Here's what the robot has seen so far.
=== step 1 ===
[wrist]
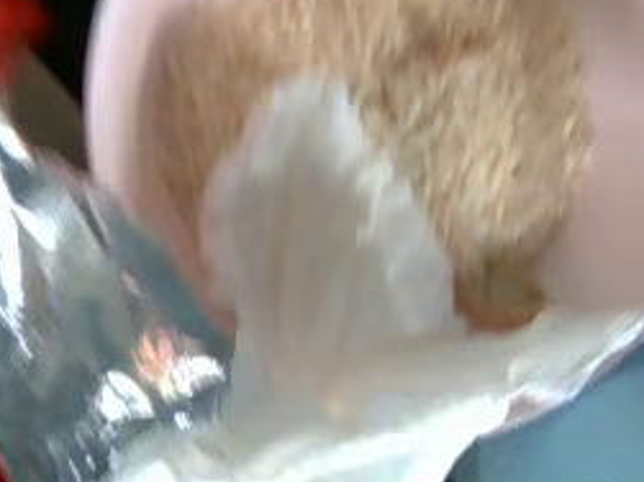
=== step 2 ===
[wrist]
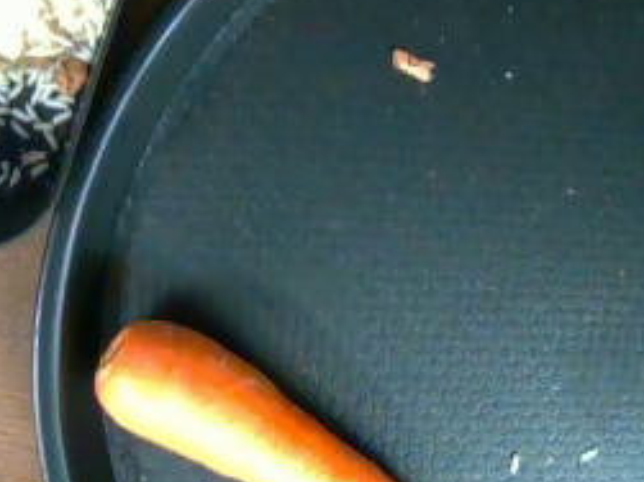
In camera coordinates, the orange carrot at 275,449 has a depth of 249 mm.
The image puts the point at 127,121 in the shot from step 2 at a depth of 232 mm.
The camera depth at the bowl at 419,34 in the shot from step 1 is 170 mm.
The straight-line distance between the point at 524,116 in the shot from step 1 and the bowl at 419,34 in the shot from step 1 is 30 mm.
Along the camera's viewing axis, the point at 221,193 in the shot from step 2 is 252 mm out.
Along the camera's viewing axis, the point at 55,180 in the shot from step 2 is 233 mm out.
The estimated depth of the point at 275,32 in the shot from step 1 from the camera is 163 mm.
